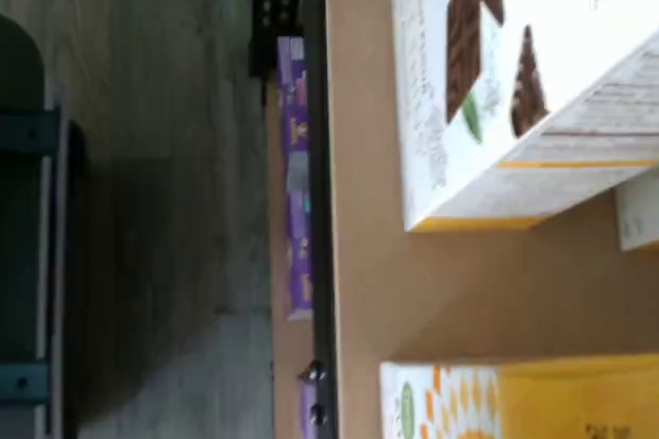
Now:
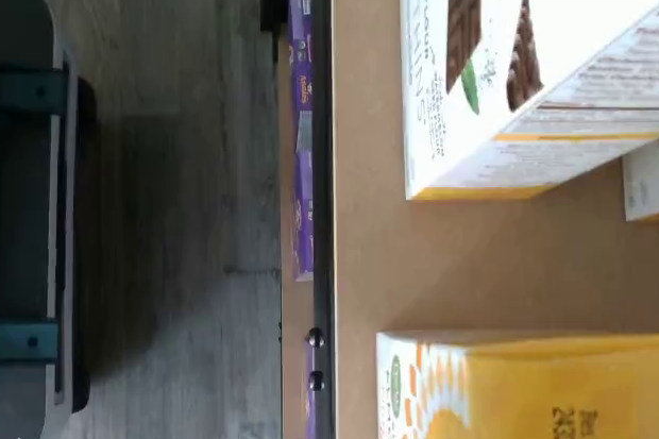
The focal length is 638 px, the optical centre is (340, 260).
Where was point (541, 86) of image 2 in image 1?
[547, 112]
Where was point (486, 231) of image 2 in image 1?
[485, 261]
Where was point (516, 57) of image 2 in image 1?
[519, 86]
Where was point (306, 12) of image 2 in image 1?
[297, 56]
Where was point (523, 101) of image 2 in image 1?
[528, 128]
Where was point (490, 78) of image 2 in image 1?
[492, 107]
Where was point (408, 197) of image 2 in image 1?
[407, 228]
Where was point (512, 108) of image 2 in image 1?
[517, 135]
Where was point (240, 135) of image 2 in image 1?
[230, 175]
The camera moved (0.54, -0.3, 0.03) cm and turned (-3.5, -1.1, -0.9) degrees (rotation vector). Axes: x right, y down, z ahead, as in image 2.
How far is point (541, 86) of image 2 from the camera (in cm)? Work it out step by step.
Match in image 1: (547, 112)
Lens distortion: small
With the camera's turn undone = (547, 112) rotated by (3.5, 1.1, 0.9) degrees = (567, 73)
Shift in x = 567 - 541 = 26 px
Pixels from centre = 567 - 340 = 227 px
Depth = (focal length * move right - pixels from centre * move ahead) / shift = (638 * 0.54 - 227 * 0.03) / 26 = (344.52 - 6.81) / 26 = 337.71 / 26 = 13.0 cm
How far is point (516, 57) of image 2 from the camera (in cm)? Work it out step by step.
Match in image 1: (519, 86)
Lens distortion: small
With the camera's turn undone = (519, 86) rotated by (3.5, 1.1, 0.9) degrees = (539, 45)
Shift in x = 539 - 516 = 23 px
Pixels from centre = 539 - 340 = 199 px
Depth = (focal length * move right - pixels from centre * move ahead) / shift = (638 * 0.54 - 199 * 0.03) / 23 = (344.52 - 5.97) / 23 = 338.55 / 23 = 14.7 cm
